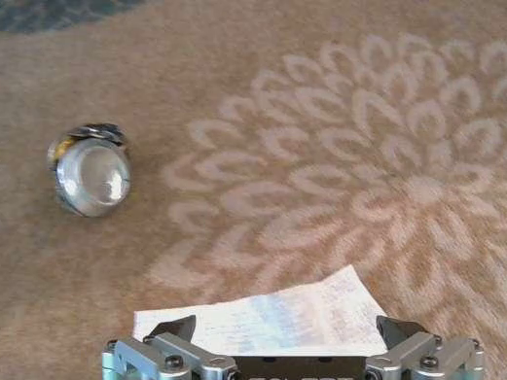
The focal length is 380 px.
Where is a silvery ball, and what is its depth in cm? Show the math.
Pixel: (91, 177)
Edges: (83, 124), (94, 216)
Span in the image = √((94 − 83)² + (216 − 124)²) = 93 px
Actual span ≈ 7.5 cm
Depth = focal length × actual span ÷ span in the image = 380 × 7.5 ÷ 93 = 30.6 cm
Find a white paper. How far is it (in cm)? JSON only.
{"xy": [273, 315], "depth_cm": 27.3}
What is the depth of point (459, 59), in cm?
39.9
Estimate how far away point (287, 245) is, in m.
0.303
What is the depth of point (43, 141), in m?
0.386
